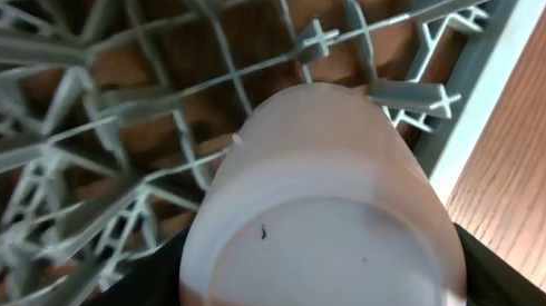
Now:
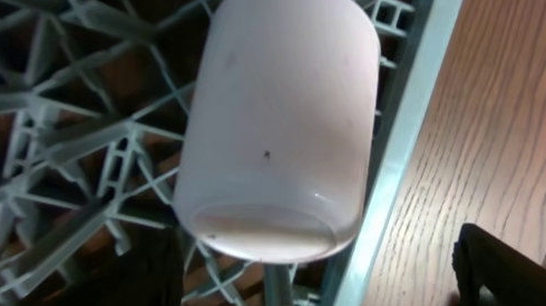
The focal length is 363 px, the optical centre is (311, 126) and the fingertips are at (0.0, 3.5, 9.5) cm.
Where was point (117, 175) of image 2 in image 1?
[119, 234]
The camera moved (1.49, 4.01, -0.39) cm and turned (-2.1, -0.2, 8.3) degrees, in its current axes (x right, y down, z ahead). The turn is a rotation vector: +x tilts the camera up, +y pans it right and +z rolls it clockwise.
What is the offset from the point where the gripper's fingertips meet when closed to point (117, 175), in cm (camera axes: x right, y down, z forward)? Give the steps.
Match in image 1: (119, 234)
Lens distortion: small
Without the rotation = (119, 234) rotated by (2.1, 0.2, -8.3) degrees = (139, 246)
Disparity in y = 246 - 175 = 71 px
Pixels from centre = 246 - 126 = 120 px
Depth = (focal length * move down - pixels from centre * move ahead) / disparity = (363 * 4.01 - 120 * (-0.39)) / 71 = (1455.63 - (-46.8)) / 71 = 1502.43 / 71 = 21.2 cm
Right of the camera = (x - centre x) * depth / focal length = (117 - 311) * 21.2 / 363 = -11.3 cm
Down from the camera = (y - centre y) * depth / focal length = (175 - 126) * 21.2 / 363 = 2.9 cm
From the fingertips = (right, down, depth) - fingertips = (-11.3, 2.9, 21.2) - (0.0, 3.5, 9.5) = (-11.3, -0.6, 11.7) cm
Would the fingertips close on that exact spot? no
